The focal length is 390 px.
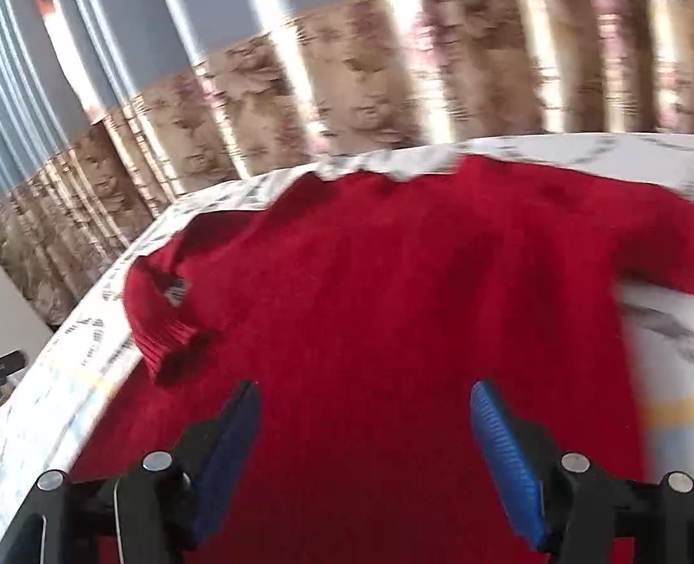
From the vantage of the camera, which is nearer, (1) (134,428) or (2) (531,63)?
(1) (134,428)

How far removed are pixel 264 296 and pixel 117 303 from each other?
28.3 centimetres

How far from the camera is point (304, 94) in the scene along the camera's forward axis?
2.140 feet

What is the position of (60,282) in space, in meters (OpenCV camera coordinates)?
(-1.325, -0.004, 1.456)

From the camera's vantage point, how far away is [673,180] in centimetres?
29.1

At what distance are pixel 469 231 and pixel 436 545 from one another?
0.230 metres

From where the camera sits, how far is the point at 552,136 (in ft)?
1.435

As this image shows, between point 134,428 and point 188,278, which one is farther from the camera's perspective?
point 188,278

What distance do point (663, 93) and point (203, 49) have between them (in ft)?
2.814

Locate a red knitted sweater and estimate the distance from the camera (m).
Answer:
[425, 338], 0.248 m

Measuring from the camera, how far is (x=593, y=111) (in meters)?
0.497

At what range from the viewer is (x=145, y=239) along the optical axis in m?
0.632

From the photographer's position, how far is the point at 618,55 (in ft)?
1.316

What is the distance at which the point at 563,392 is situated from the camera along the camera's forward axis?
0.599 feet

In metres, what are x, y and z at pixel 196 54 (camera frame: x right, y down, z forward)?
(-0.318, -0.471, 0.674)

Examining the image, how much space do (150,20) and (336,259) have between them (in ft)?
2.532

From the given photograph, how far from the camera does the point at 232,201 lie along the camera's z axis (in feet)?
1.983

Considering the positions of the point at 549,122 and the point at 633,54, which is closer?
the point at 633,54
